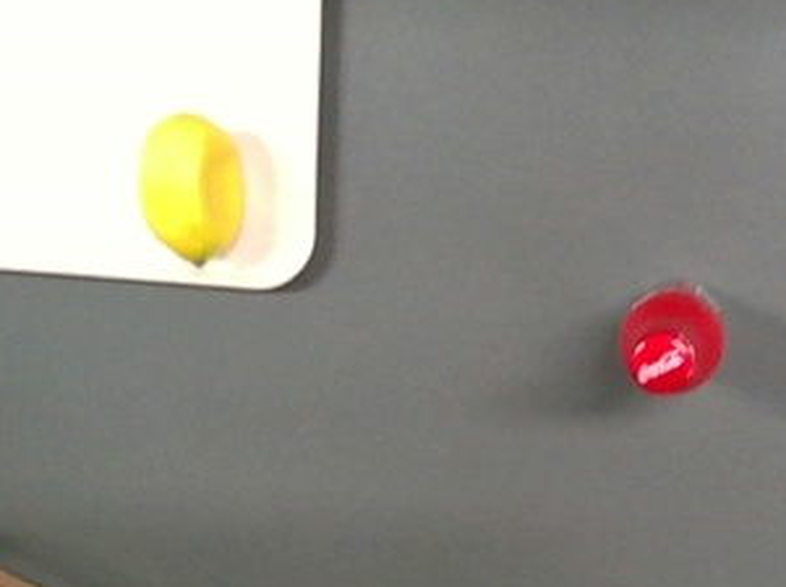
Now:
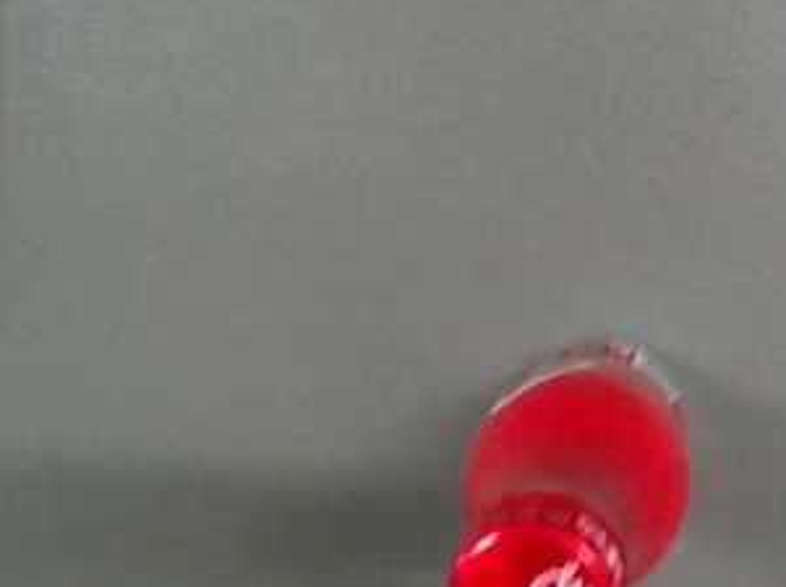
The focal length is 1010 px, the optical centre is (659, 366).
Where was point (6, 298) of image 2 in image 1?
[349, 270]
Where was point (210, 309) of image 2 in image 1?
[459, 273]
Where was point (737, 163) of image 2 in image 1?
[747, 184]
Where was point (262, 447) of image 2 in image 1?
[488, 349]
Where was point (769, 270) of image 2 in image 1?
[766, 242]
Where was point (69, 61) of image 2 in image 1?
[382, 140]
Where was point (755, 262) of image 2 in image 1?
[759, 238]
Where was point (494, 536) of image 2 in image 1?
[642, 345]
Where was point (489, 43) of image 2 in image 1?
[609, 122]
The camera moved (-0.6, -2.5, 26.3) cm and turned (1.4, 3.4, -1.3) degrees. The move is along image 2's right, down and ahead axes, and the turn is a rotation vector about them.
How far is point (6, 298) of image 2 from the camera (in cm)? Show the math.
Same point in image 1: (349, 270)
Lens distortion: too large to triangulate
Depth ≈ 32.3 cm
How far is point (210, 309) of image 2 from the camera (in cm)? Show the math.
Same point in image 1: (459, 273)
Lens distortion: small
Without the rotation = (459, 273) rotated by (-1.4, -3.4, 1.3) degrees = (398, 292)
Disparity in x = 398 - 210 = 188 px
Pixels from centre = 398 - 659 = -261 px
Depth = (focal length * move right - pixels from centre * move ahead) / disparity = (1010 * (-0.6) - (-261) * 26.3) / 188 = (-606 - (-6864.3)) / 188 = 6258.3 / 188 = 33.3 cm
